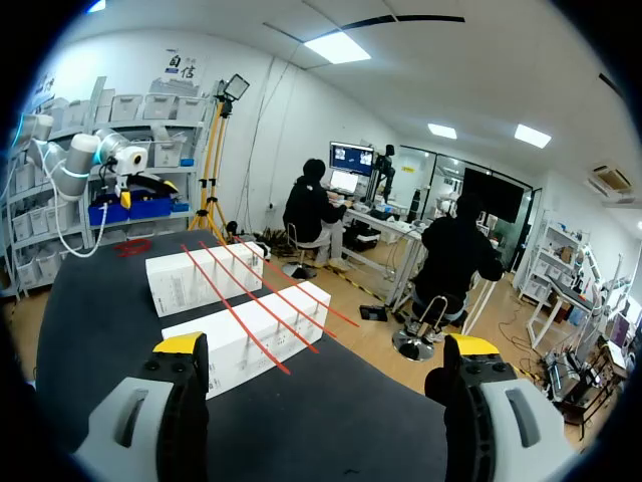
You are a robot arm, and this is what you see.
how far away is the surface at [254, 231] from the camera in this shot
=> 2.96 meters.
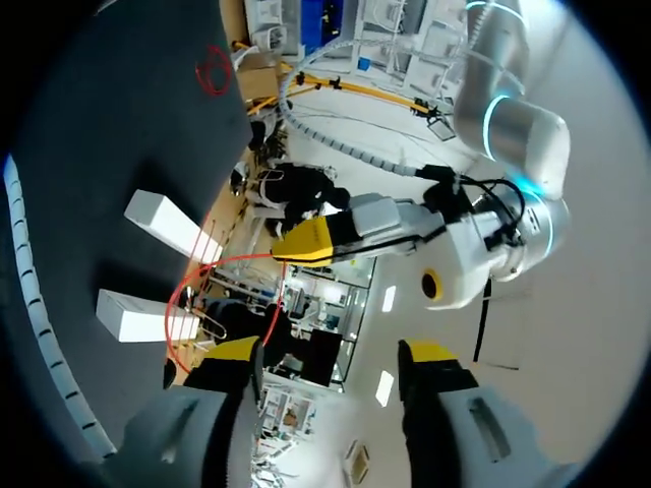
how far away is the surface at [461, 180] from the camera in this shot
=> 0.16 meters.
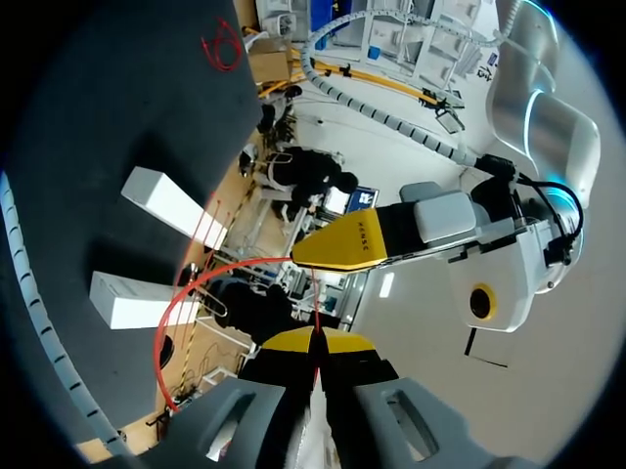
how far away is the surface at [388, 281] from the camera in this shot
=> 4.57 meters.
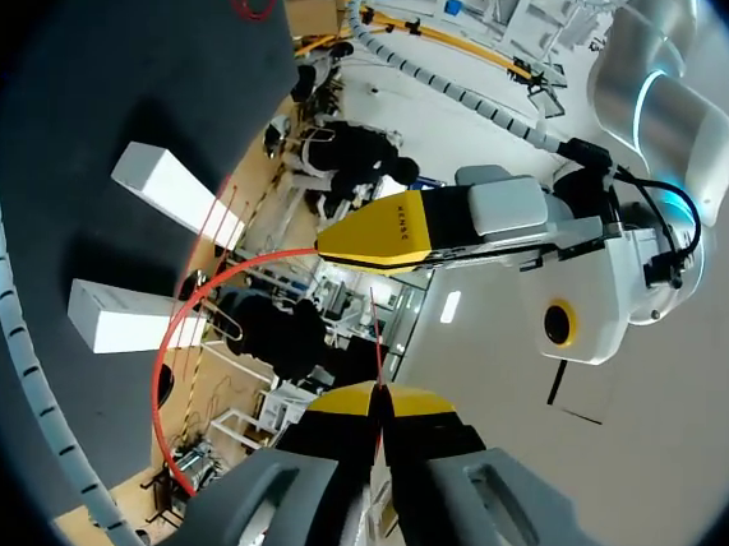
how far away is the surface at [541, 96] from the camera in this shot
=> 1.06 meters.
